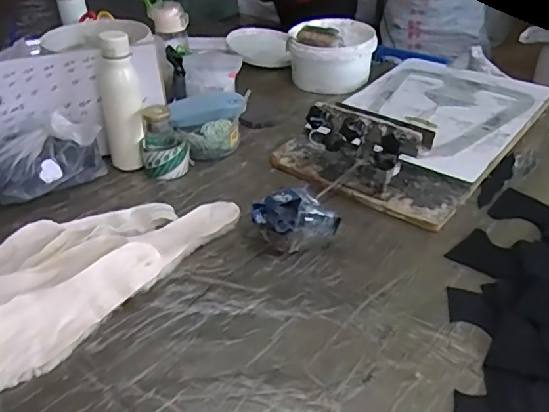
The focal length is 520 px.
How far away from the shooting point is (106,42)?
85.5 centimetres

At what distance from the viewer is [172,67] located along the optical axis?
1066 millimetres

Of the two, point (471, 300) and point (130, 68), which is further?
point (130, 68)

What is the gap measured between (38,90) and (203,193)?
0.34 meters

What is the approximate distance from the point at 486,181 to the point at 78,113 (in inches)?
29.10

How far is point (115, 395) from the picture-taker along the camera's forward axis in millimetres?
571

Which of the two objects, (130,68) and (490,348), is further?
(130,68)

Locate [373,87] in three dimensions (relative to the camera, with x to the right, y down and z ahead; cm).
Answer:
(22.8, -27.2, 119.4)

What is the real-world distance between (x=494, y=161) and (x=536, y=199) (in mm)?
105

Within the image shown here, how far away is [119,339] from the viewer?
2.091 ft

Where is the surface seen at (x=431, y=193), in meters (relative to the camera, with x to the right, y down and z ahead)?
(0.260, -0.021, 0.864)

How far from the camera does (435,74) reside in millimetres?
1222

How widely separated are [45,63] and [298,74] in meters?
0.56

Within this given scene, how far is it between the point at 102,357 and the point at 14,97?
1.758ft

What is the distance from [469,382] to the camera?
0.57 metres

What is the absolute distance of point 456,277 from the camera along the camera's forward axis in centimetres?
70.8

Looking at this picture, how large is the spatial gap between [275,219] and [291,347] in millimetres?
171

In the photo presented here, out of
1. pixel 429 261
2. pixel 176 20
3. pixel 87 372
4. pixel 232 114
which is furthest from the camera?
pixel 176 20

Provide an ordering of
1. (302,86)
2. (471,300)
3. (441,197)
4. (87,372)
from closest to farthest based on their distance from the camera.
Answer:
1. (87,372)
2. (471,300)
3. (441,197)
4. (302,86)

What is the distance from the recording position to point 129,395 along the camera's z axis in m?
0.57

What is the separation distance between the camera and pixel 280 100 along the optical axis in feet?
3.90

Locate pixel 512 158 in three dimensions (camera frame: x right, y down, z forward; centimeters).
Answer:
(43.7, -8.7, 95.6)

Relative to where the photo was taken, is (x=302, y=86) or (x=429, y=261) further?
(x=302, y=86)
